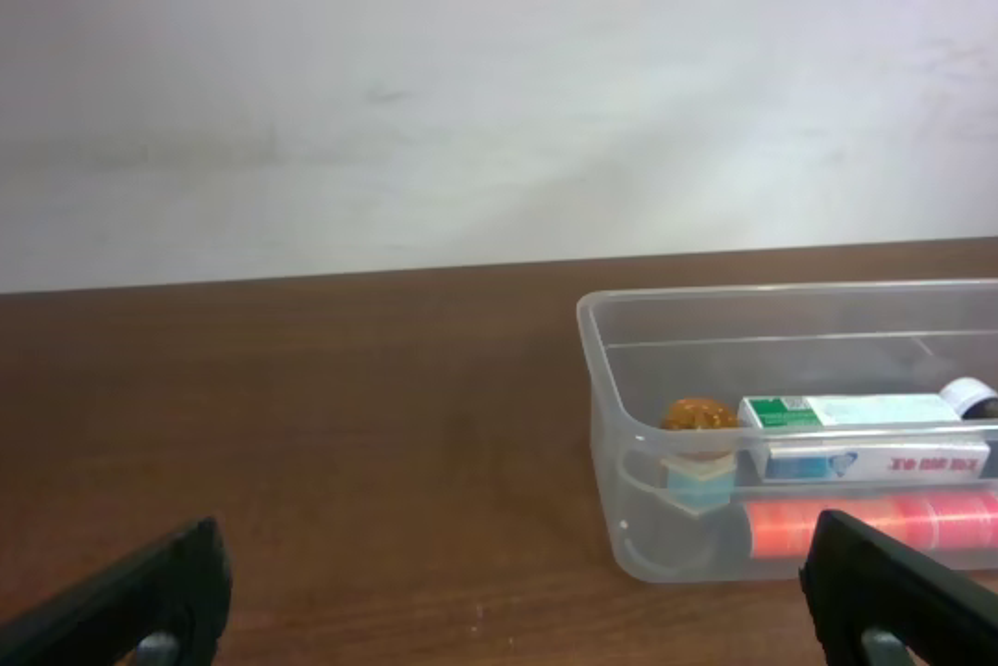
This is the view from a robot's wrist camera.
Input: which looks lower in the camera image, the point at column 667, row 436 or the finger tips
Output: The finger tips.
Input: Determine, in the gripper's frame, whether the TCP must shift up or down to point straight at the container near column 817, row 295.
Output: Down.
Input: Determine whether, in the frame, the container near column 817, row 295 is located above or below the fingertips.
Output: Above.
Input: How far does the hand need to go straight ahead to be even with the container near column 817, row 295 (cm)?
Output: 25.4 centimeters.
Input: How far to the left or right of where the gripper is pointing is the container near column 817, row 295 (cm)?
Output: 17.2 centimeters right.
